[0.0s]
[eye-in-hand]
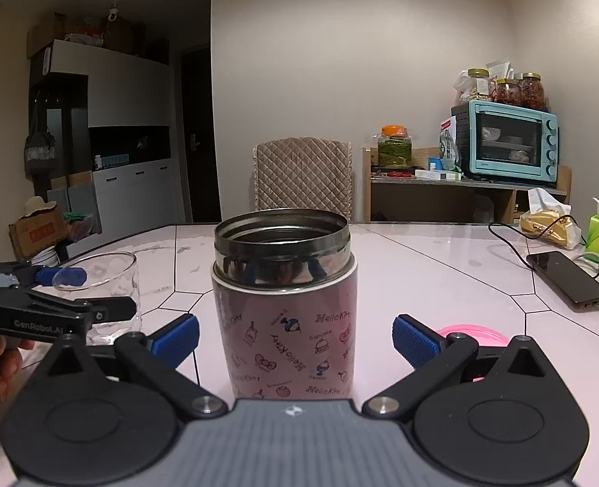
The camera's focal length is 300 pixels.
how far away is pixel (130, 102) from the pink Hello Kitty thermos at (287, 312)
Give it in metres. 2.73 metres.
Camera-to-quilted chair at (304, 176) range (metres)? 1.22 metres.
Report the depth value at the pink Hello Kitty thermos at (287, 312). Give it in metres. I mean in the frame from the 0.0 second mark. 0.14 metres.
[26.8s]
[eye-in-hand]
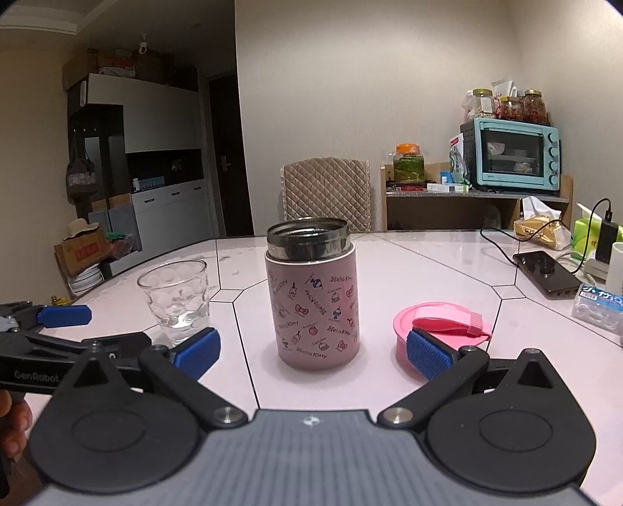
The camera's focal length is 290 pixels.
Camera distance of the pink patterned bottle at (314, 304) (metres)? 0.23 metres.
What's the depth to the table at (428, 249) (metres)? 0.56 metres.
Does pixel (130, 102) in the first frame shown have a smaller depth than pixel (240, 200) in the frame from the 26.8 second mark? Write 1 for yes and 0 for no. 1
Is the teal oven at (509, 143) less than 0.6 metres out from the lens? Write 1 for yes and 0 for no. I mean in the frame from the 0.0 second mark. 0
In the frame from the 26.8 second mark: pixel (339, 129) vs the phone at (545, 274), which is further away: Pixel (339, 129).
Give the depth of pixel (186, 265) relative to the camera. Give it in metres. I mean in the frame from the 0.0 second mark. 0.44 metres.
